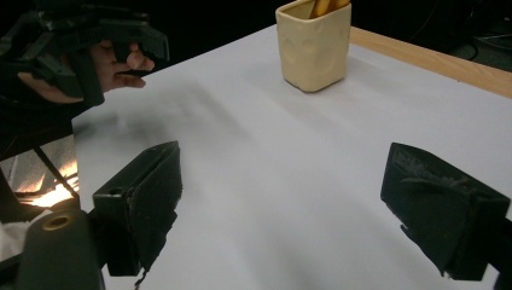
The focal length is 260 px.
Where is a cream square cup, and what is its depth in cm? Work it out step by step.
Pixel: (312, 39)
Opposite edges: (279, 46), (348, 46)
Size in pixels = 348 - 279 = 69 px
Physical size ≈ 9.5 cm
Depth = focal length × physical size / size in pixels = 260 × 9.5 / 69 = 35.8 cm
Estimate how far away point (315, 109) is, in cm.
36.7
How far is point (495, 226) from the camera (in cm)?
6.2
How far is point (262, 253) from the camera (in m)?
0.234
